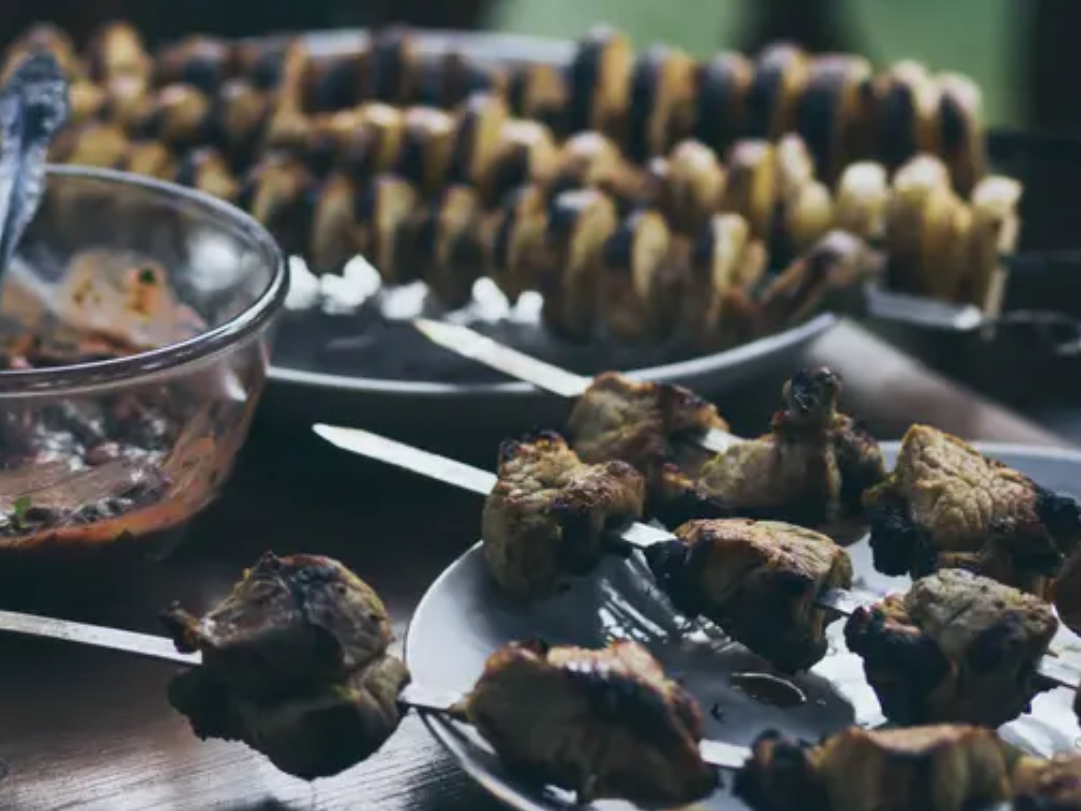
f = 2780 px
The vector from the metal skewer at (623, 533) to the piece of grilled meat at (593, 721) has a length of 0.092m.
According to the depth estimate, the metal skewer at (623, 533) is 0.687m from the camera.
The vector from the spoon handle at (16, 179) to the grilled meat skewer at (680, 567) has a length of 0.263m.
